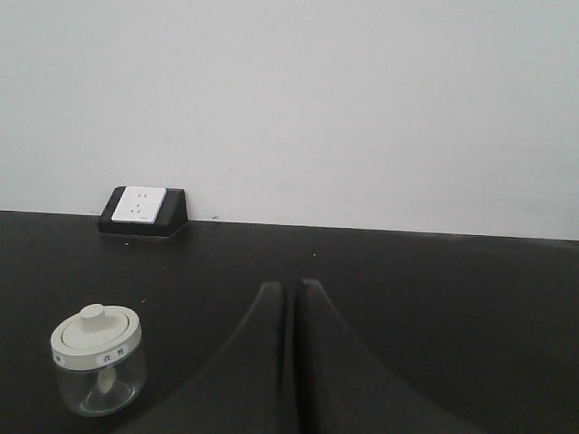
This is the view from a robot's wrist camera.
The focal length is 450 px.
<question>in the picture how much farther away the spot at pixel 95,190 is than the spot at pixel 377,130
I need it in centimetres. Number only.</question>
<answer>14.3</answer>
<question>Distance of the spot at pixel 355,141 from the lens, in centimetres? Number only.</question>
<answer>83.1</answer>
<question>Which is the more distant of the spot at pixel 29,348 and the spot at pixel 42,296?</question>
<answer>spot at pixel 42,296</answer>
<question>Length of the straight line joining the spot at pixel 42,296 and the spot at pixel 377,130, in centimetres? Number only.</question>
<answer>60.6</answer>
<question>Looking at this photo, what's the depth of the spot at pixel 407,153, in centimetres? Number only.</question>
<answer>82.5</answer>
